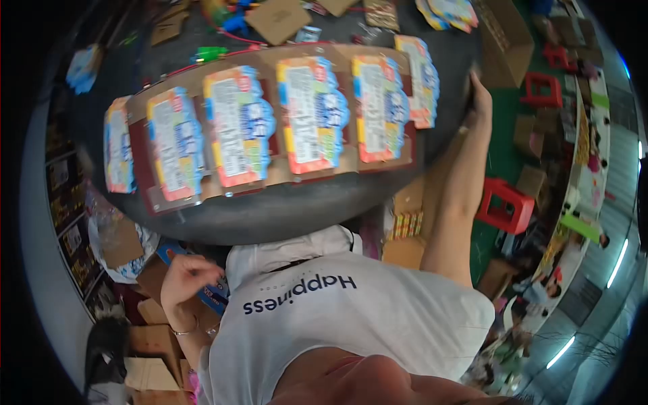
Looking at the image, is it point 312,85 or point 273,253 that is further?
point 273,253

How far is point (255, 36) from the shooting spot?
0.209 meters

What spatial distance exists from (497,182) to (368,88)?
155.6cm

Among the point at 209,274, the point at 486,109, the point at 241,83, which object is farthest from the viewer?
the point at 486,109

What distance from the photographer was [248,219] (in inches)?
12.82

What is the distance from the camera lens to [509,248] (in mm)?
1822

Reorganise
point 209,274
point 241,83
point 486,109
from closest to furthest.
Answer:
point 241,83
point 209,274
point 486,109

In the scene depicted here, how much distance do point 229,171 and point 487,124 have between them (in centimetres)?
47.8

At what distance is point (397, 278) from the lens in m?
0.275

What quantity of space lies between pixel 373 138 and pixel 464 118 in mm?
266

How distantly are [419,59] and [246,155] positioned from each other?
0.314 meters

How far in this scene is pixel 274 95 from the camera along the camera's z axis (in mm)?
215

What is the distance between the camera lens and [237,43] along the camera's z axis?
0.212m

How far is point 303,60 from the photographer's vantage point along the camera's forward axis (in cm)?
20.7

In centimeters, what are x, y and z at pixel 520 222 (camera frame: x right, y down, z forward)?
(139.1, 14.2, 112.6)

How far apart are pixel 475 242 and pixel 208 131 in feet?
7.675

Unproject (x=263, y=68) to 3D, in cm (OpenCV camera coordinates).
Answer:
(-9.1, -16.3, 19.8)

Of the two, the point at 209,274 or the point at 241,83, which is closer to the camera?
the point at 241,83

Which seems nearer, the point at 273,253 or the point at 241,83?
the point at 241,83

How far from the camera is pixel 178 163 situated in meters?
0.207

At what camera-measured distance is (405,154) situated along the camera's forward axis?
0.956ft

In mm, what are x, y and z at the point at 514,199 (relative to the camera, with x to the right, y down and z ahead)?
(1318, -31, 1135)

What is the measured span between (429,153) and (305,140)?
25.4 centimetres
